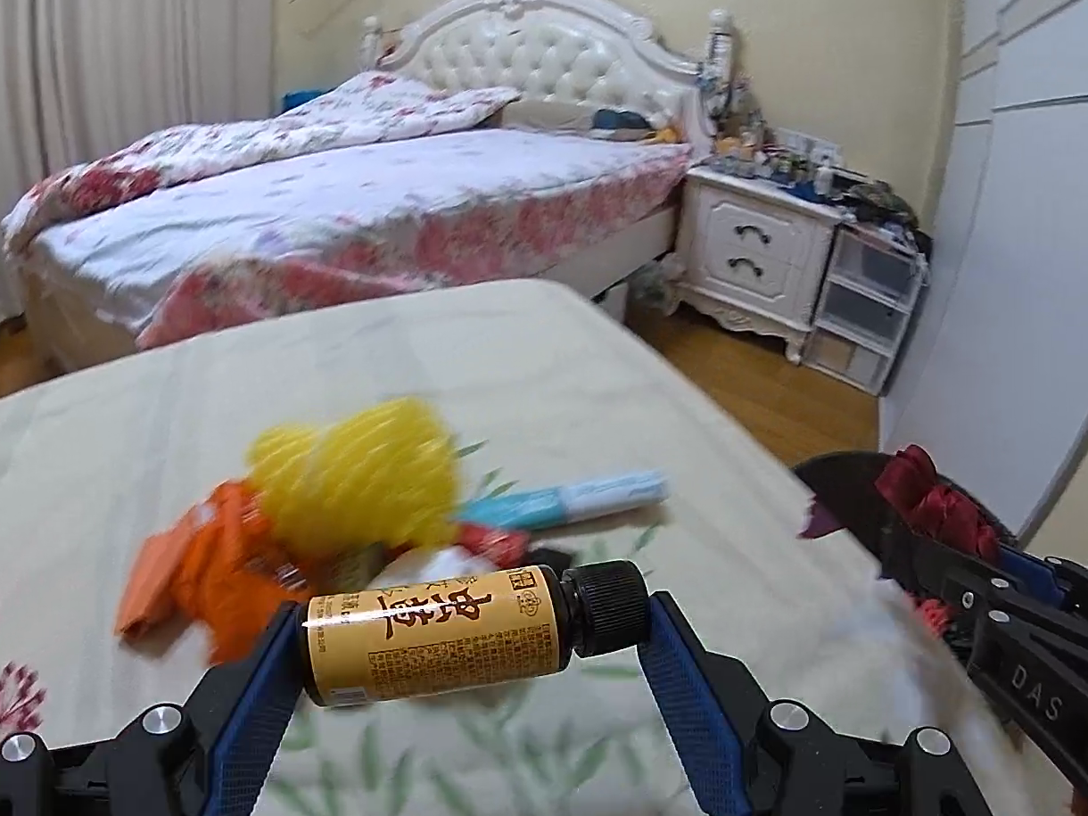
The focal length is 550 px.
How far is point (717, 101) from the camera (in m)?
1.533
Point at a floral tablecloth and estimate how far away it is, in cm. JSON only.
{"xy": [21, 494], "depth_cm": 23.9}
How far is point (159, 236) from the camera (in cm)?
65.9
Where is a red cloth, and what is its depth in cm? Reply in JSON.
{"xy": [931, 503], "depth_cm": 15.0}
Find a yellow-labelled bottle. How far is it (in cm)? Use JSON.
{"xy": [440, 648], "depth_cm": 9.9}
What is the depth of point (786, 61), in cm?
134.3
